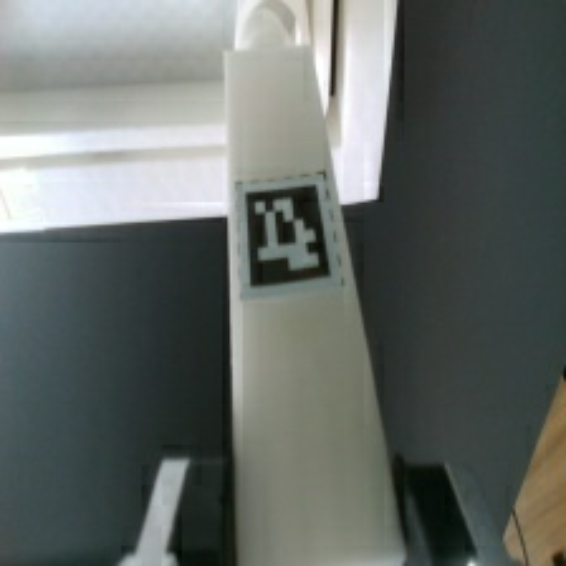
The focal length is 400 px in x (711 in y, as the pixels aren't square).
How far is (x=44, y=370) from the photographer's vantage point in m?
0.28

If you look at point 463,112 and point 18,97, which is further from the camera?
point 463,112

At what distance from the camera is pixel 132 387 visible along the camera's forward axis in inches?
11.67

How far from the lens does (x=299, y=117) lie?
0.361ft

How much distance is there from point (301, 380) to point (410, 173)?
0.580ft

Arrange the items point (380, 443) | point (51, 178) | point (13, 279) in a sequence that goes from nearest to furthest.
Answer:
point (380, 443)
point (51, 178)
point (13, 279)

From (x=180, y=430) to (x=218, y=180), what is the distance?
0.16 metres

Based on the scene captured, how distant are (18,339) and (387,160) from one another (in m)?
0.25

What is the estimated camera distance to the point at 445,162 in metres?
0.24

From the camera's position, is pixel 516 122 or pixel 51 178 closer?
pixel 51 178

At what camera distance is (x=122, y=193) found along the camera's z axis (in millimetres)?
199

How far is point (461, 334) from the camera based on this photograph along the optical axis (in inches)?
11.50

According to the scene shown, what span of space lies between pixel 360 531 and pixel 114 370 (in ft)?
0.83

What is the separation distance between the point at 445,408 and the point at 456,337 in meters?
0.05

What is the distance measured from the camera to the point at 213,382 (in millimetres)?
298

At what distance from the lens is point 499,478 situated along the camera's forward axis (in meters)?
0.37

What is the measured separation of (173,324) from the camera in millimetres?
275

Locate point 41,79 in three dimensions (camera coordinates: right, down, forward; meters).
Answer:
(-0.123, -0.056, 0.201)

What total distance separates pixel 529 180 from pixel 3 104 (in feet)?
0.96

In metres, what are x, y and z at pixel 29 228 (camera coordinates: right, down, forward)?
(-0.132, -0.014, 0.204)

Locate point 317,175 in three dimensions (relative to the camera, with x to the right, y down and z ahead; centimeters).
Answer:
(0.8, -1.5, 10.3)

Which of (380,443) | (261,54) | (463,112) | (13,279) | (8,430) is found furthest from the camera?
(8,430)

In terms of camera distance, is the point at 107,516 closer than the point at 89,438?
No
